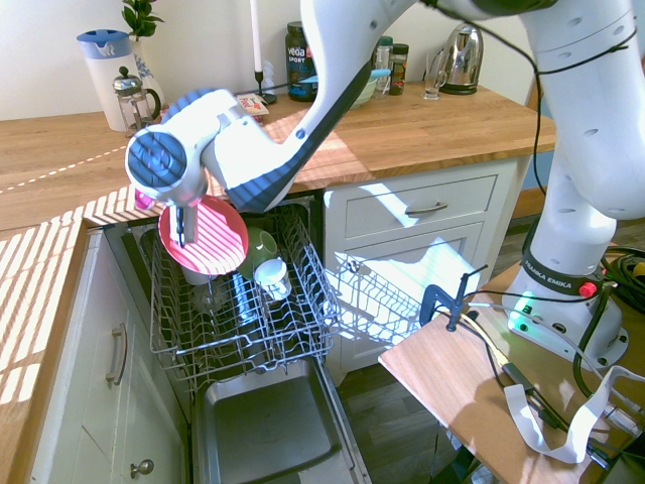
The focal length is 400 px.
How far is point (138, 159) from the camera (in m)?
0.46
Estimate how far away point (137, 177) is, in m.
0.47
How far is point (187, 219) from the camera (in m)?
0.64
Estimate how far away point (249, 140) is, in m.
0.52
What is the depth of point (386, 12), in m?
0.45
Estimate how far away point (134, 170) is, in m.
0.47
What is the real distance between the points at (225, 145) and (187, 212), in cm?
17.4
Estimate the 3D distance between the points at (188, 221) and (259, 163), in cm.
19.3
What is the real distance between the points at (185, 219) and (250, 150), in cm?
19.3
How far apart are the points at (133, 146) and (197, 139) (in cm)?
7.2
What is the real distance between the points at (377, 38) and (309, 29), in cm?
8.2
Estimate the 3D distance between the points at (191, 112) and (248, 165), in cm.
9.4
